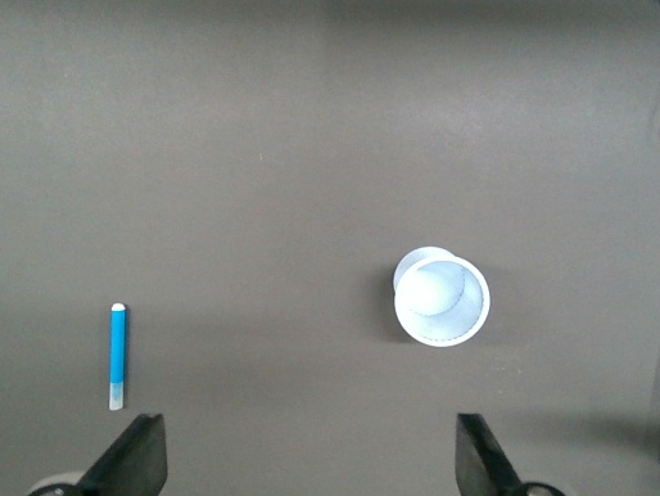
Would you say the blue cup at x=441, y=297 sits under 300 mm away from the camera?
No.
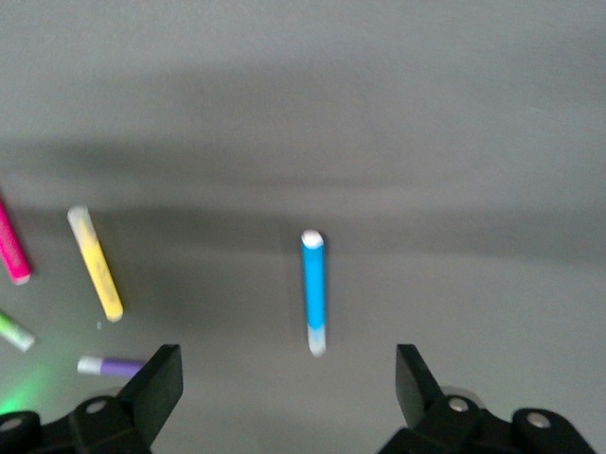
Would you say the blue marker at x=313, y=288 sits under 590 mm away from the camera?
Yes.
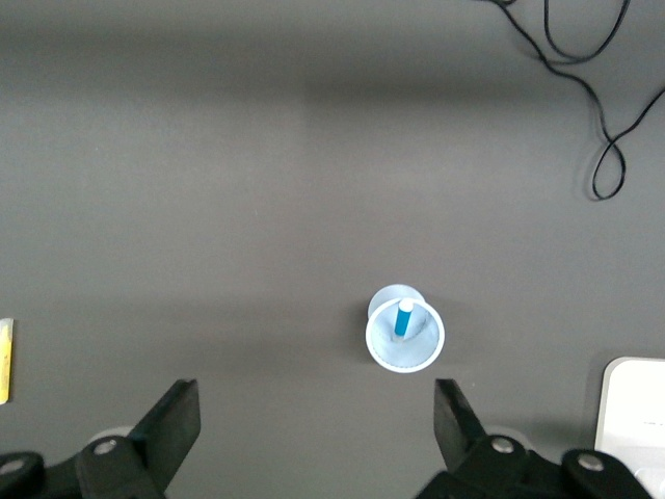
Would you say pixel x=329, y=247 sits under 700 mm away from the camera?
Yes.
